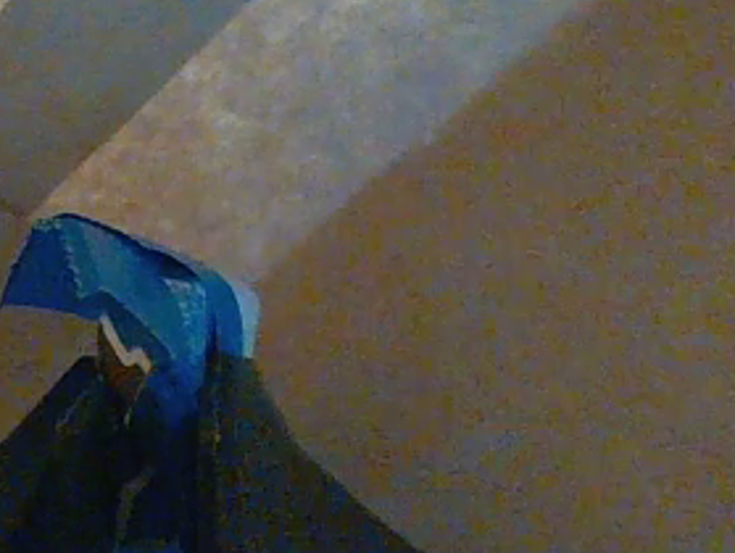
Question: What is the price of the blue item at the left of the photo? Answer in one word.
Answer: Unknown

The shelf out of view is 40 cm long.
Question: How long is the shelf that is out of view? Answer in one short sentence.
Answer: The shelf is 40 cm long.

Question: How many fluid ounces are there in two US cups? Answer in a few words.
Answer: 16 fluid ounces

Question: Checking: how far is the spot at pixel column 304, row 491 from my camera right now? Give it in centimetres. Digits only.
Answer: 9.4

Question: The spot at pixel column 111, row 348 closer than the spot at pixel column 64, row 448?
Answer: Nope.

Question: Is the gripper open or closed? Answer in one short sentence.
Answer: The gripper looks closed on something.

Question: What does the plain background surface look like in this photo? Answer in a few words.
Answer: A plain, grainy brownish-grey surface

